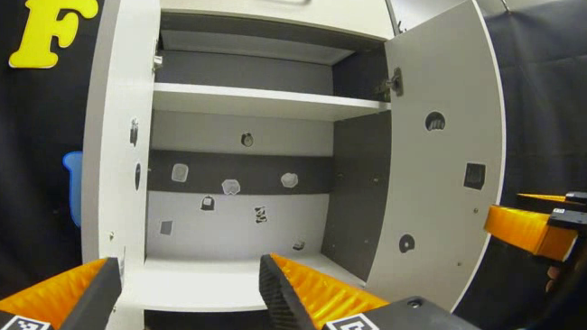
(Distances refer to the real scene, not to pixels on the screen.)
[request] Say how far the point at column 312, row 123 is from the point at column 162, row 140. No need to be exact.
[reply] 42 cm
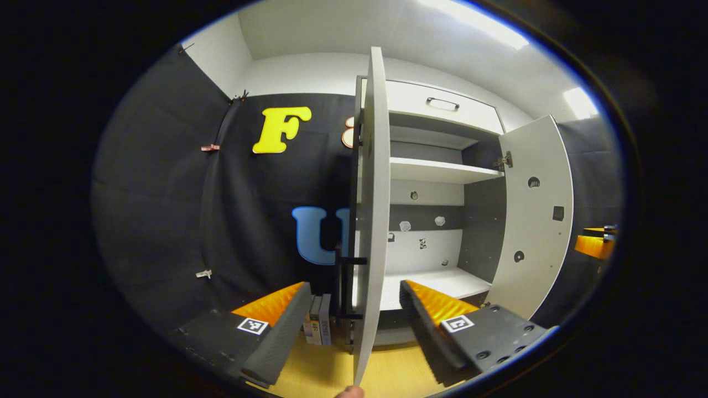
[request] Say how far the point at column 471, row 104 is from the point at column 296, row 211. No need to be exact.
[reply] 84 cm
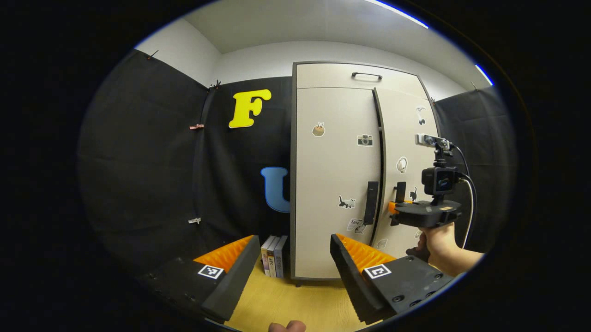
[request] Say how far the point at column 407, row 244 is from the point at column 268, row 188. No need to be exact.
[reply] 82 cm
